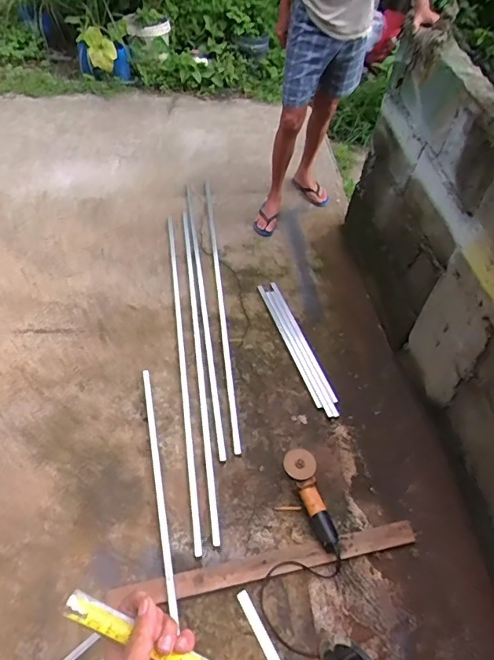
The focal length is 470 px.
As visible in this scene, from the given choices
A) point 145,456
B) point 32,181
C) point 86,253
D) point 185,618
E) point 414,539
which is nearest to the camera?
point 185,618

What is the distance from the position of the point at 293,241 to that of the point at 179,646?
1.851 meters

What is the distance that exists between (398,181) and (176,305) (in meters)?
0.968

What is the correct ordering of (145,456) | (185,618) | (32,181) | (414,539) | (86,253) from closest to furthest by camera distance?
(185,618)
(414,539)
(145,456)
(86,253)
(32,181)

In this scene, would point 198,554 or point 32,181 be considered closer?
point 198,554

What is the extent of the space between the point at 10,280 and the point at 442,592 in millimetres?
1902

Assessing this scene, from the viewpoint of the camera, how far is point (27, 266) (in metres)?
1.992

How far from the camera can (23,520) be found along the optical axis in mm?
1350

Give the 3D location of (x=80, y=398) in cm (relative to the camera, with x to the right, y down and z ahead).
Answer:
(-57.9, 23.9, 161.9)

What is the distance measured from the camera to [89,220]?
85.39 inches

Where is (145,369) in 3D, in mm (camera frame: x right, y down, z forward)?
(-362, 142, 1667)

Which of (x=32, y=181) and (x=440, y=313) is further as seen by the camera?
(x=32, y=181)

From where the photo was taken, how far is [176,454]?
150.9 cm

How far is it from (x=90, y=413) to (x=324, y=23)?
1.597 meters

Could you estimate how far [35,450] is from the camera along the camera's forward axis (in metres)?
1.505

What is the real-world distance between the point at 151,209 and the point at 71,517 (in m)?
1.418

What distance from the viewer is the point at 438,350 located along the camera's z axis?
1509mm

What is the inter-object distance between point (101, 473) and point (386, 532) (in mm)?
884

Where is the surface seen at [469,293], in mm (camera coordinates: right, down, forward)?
(620, -102, 1298)

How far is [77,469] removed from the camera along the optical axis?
1473 mm

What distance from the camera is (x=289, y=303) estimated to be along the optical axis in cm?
192.7

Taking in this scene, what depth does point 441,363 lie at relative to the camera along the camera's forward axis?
1483 millimetres

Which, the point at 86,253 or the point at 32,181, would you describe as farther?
the point at 32,181
